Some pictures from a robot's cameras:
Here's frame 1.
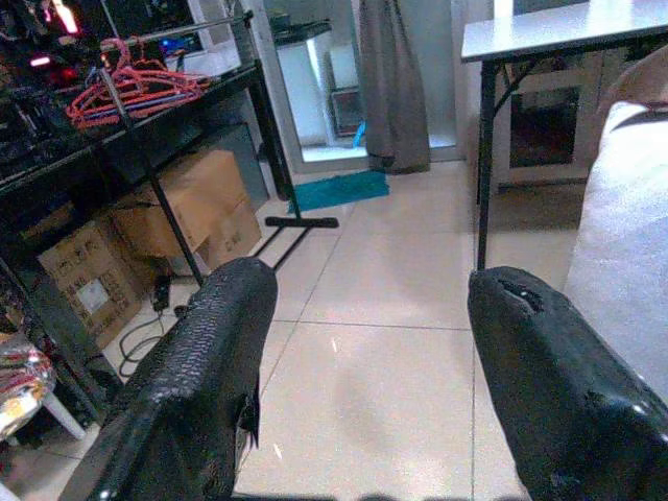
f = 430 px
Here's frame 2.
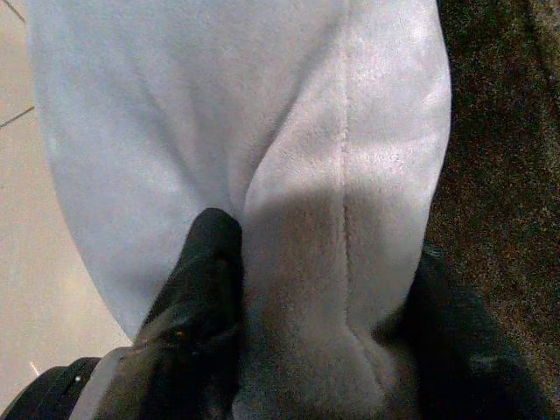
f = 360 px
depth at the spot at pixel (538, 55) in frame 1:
37.0 inches
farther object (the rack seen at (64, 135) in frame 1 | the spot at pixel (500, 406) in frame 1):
the rack seen at (64, 135) in frame 1
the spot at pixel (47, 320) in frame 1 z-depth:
38.3 inches
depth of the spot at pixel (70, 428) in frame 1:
42.9 inches
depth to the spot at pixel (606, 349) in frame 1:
2.6 inches
